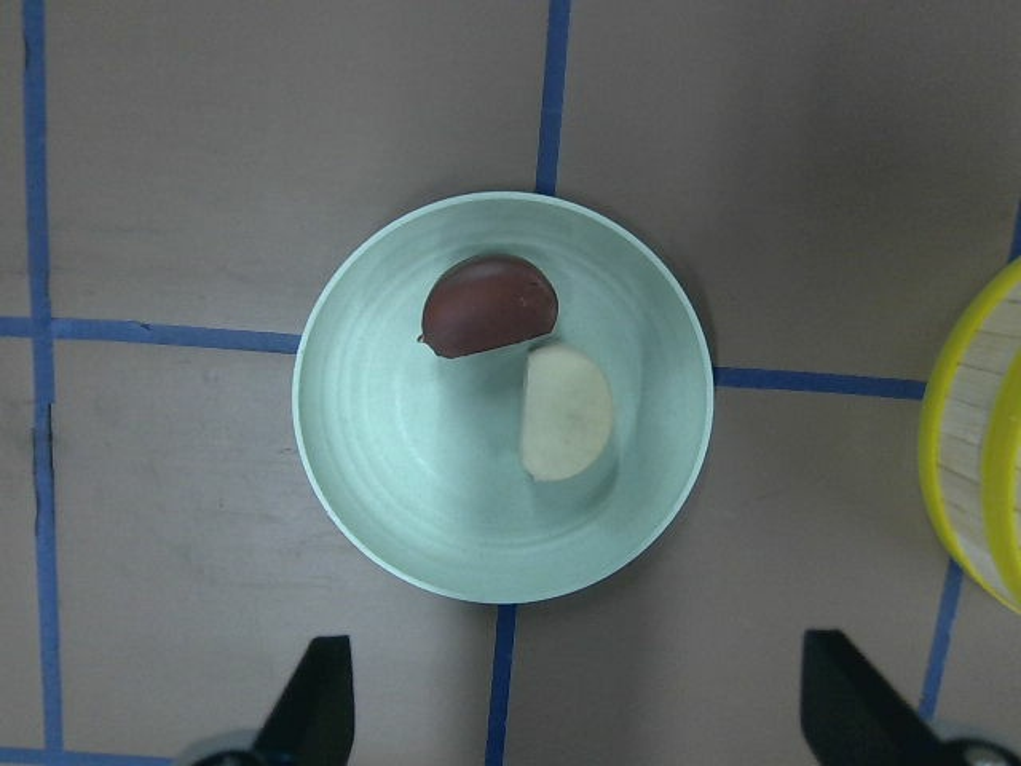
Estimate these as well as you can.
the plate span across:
198 millimetres
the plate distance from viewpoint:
374 millimetres
